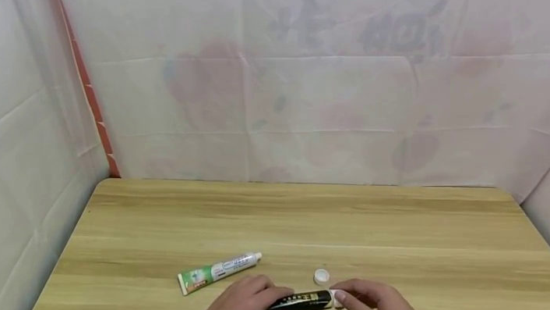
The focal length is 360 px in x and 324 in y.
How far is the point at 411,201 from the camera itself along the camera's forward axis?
0.894 metres

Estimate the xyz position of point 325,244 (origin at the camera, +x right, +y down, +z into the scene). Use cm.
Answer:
(10.2, 20.5, 78.8)

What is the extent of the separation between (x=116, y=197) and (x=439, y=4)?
2.584ft

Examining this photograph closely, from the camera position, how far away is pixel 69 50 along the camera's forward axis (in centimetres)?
62.6

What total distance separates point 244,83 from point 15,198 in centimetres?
46.2

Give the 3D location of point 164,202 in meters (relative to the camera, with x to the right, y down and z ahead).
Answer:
(-0.259, 0.122, 0.839)

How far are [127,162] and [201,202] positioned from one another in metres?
0.208

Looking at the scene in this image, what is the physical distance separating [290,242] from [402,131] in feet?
1.161

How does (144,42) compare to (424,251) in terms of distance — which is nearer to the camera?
(144,42)

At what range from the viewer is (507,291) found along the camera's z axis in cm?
72.1

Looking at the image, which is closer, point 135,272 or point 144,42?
point 144,42

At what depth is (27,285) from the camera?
637 mm

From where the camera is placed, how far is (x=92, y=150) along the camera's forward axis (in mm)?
812

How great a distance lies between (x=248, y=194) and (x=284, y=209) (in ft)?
0.322

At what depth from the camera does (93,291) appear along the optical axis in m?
0.662

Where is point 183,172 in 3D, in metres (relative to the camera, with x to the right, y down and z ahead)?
(-0.225, 0.048, 0.880)

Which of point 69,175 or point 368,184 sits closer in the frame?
point 69,175

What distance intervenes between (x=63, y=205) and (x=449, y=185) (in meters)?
0.888

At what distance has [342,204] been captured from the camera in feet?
2.859

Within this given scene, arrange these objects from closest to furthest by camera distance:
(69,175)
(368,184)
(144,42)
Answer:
(144,42) < (69,175) < (368,184)

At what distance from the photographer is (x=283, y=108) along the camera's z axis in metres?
0.739

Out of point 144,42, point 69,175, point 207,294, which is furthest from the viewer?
point 69,175

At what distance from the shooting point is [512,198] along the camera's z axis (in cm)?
90.5
